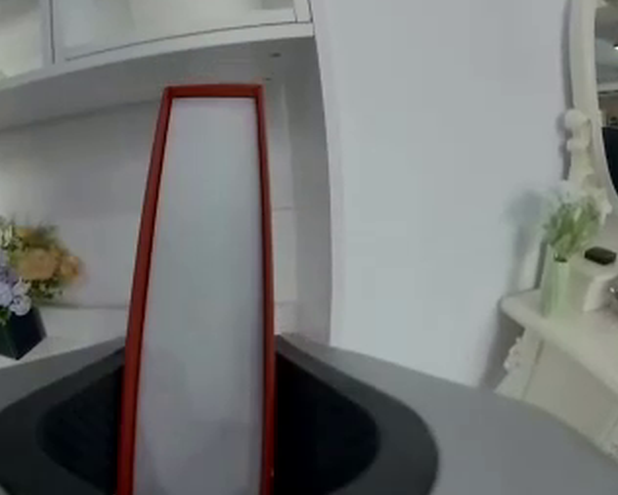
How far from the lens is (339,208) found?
31.8cm

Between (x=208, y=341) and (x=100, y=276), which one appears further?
(x=100, y=276)

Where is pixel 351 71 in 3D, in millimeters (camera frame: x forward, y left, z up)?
(477, -88, 301)

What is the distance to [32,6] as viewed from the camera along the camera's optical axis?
0.974ft

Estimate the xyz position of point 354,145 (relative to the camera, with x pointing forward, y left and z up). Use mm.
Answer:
(520, -87, 177)

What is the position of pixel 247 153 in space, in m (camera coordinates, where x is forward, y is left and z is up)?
(0.105, 0.022, 0.035)

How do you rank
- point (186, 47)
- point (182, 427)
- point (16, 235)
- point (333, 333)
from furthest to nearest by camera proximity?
point (16, 235), point (333, 333), point (186, 47), point (182, 427)

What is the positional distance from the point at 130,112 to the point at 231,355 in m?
0.532

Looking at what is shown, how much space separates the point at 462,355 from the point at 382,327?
0.858 ft

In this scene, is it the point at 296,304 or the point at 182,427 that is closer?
the point at 182,427

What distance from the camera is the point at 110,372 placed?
0.232 ft

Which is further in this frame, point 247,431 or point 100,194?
point 100,194

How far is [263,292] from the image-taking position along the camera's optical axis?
98 mm

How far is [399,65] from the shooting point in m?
0.491

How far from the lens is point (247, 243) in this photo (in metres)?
0.099

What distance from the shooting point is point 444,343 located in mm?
712

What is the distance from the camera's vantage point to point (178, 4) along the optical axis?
0.384 m

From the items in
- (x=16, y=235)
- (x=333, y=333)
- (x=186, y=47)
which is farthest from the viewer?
(x=16, y=235)

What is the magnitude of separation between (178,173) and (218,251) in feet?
0.104

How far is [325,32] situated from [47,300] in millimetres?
739

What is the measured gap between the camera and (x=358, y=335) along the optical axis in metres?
0.652

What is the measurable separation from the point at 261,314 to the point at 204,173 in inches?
2.07

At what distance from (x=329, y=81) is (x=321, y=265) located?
0.217m
